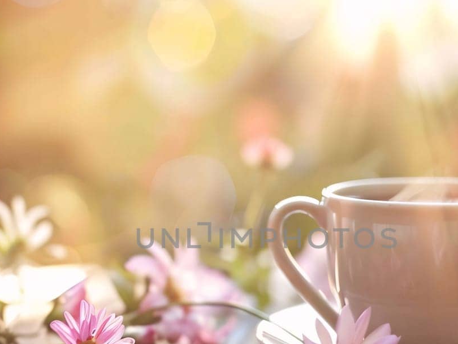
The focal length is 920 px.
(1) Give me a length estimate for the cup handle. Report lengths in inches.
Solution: 2.1
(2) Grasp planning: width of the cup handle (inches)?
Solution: 1.0
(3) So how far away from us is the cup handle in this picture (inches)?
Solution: 15.0
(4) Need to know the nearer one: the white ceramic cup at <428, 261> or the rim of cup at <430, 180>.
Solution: white ceramic cup
